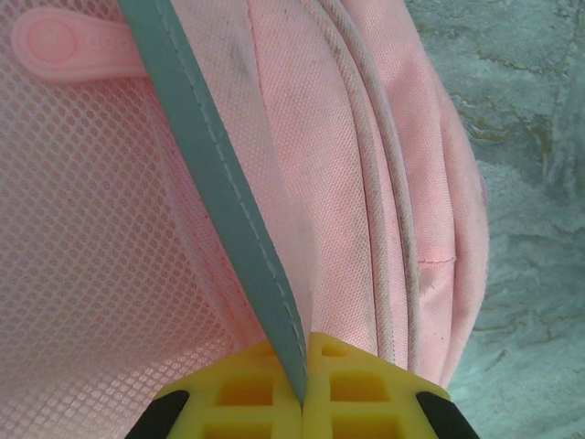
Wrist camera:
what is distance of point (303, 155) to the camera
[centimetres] Roughly 11.1 centimetres.
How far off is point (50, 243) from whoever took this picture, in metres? It's about 0.090 metres away.
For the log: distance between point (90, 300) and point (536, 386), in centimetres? 34.2 centimetres or so.
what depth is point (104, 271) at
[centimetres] Point (104, 271) sits about 9.4 centimetres away.
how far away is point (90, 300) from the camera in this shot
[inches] I'd estimate 3.7 inches.
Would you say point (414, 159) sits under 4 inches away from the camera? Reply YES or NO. NO
